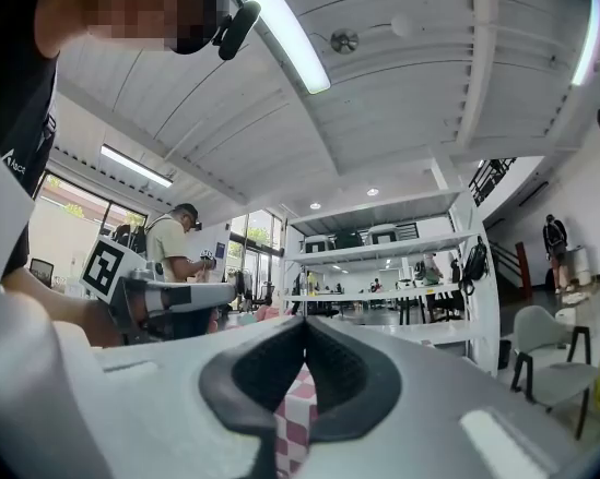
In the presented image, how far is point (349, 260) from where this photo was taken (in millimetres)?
2089

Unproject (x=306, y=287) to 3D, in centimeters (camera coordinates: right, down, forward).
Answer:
(6.9, 52.0, 174.4)

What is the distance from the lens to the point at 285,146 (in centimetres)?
223.6

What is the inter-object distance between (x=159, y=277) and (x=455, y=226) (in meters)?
2.561

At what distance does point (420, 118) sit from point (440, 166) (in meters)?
0.726

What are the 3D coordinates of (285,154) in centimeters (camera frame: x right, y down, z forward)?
(-22.7, -132.4, 238.1)

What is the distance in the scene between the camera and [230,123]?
5.902 feet

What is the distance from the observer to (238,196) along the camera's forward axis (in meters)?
3.384

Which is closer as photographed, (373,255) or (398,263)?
(373,255)

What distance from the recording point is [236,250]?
580.5 centimetres

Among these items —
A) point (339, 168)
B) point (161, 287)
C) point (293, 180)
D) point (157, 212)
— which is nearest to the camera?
point (161, 287)

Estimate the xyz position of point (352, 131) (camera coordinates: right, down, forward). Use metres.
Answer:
(0.709, -1.477, 1.938)

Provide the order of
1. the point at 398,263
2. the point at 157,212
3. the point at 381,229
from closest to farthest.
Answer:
the point at 381,229 < the point at 157,212 < the point at 398,263

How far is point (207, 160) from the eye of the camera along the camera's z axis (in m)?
2.422

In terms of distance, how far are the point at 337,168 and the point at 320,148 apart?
644mm

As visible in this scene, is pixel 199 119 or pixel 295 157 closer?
pixel 199 119

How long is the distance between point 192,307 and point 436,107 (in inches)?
109.90

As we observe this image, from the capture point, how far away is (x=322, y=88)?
1092mm

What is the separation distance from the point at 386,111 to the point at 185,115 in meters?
2.557

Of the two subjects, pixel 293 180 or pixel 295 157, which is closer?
pixel 295 157

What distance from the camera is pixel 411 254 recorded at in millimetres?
1831

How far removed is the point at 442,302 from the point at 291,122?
3.872 m

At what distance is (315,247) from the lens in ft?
6.480
